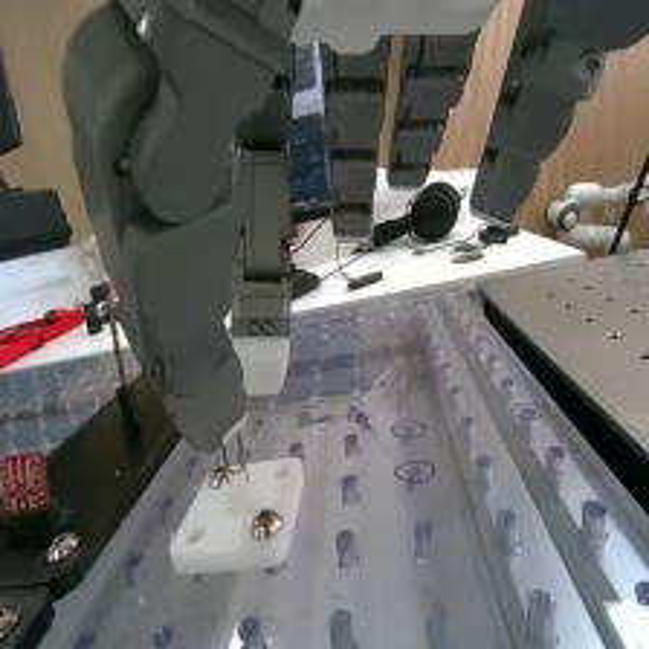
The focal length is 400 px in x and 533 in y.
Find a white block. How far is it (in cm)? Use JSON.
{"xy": [215, 534], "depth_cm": 12.9}
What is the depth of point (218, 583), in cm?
12.1
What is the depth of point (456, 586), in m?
0.11
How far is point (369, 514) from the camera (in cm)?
13.4
